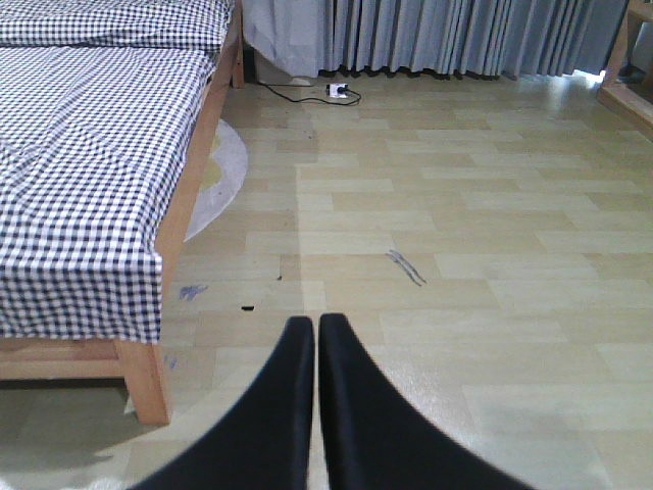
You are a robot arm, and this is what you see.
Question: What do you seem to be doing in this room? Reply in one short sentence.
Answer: I seem to be moving through or looking over a bedroom, with nothing held in my gripper.

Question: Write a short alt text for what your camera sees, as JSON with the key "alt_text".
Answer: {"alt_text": "A room with a pale tiled floor, a wooden-framed bed with a checked cover on the left, and a curtain at the back."}

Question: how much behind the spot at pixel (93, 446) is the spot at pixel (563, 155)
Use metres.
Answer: 0.86 m

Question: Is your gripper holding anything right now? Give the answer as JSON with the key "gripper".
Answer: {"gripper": "empty"}

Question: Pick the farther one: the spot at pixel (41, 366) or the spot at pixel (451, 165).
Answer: the spot at pixel (451, 165)

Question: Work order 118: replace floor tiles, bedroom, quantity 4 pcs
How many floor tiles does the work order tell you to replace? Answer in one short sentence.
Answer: The work order says to replace 4 pcs of floor tiles.

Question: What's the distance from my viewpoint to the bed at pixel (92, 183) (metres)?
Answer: 0.98 m

